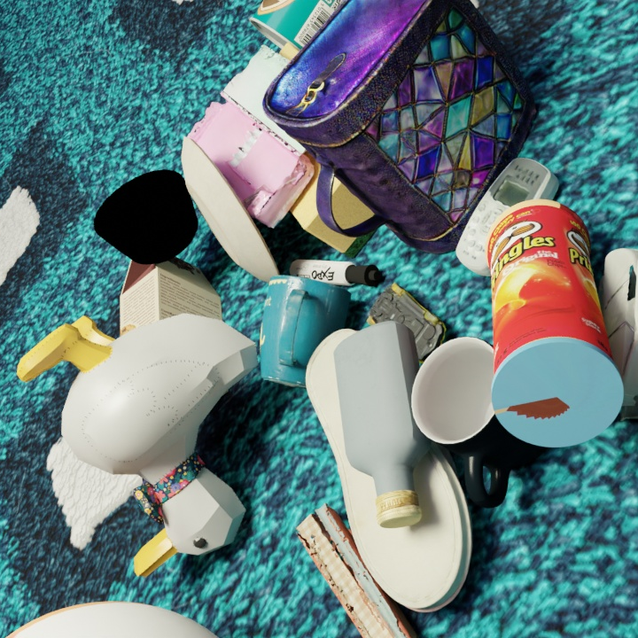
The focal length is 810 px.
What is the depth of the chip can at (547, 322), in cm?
59.1
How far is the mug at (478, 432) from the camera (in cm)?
63.3
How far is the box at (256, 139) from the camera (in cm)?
90.3
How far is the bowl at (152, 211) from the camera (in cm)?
93.9
